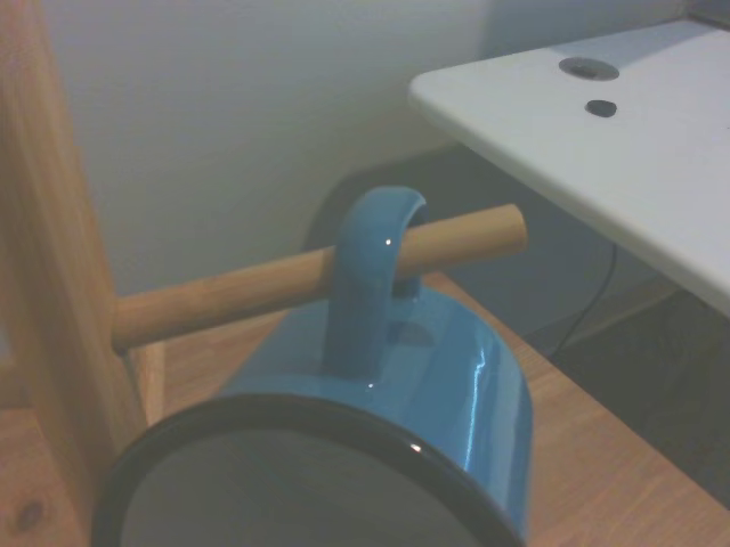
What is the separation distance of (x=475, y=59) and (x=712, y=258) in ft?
1.593

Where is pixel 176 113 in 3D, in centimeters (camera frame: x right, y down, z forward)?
(-18.7, -16.4, 70.6)

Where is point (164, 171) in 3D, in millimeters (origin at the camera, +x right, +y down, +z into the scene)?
(-207, -111, 737)

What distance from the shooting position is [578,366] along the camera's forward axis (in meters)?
1.581

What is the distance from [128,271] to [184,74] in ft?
0.759

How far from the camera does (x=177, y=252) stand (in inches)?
31.80

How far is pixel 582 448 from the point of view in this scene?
388 millimetres

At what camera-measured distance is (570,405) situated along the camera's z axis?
16.23 inches

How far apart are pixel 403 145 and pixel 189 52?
0.332 m

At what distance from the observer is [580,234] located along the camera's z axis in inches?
53.36

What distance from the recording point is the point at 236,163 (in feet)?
2.574

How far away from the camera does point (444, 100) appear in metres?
0.701

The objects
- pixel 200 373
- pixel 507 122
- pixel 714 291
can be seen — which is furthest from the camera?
pixel 507 122

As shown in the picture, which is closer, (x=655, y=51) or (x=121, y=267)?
(x=121, y=267)

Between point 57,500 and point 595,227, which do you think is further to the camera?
point 595,227

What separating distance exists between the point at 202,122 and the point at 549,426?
1.618 ft

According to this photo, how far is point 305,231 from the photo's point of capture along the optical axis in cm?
90.9
